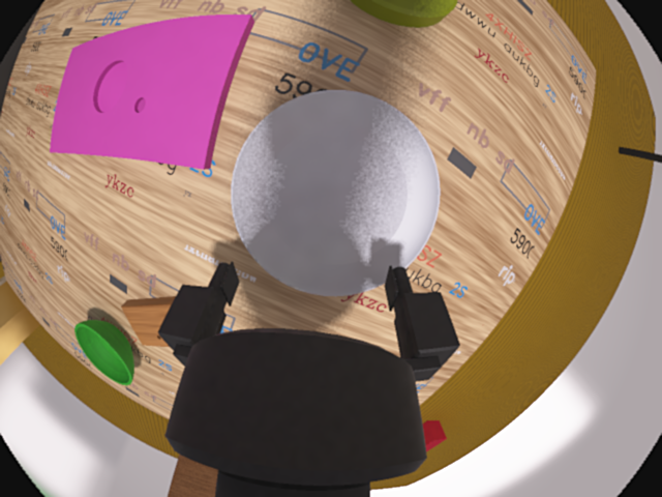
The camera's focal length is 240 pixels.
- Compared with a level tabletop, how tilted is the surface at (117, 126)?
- 0 deg
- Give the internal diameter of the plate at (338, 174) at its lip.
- 13.5cm
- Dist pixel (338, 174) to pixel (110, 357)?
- 34.9cm
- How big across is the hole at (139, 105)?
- 1.2cm
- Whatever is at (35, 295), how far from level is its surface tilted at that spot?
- 0 deg
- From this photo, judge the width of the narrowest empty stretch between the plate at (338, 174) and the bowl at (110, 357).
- 19.5cm
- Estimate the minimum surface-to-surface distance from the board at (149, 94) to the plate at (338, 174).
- 2.1cm
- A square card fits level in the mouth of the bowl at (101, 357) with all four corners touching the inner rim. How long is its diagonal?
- 8.7cm
